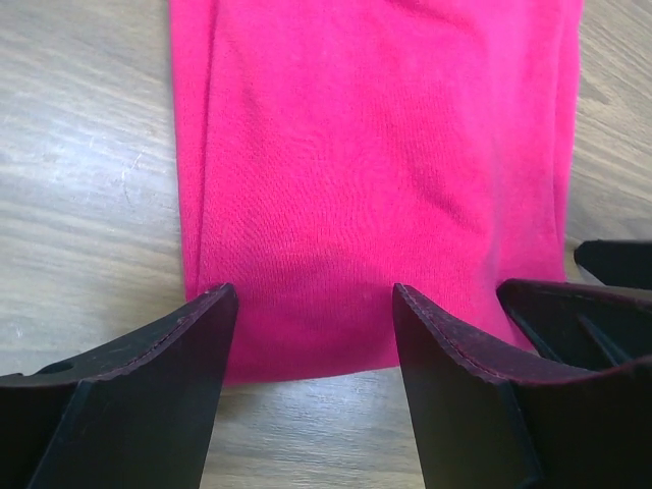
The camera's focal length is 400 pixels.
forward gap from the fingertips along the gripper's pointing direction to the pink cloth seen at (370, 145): 55 millimeters.
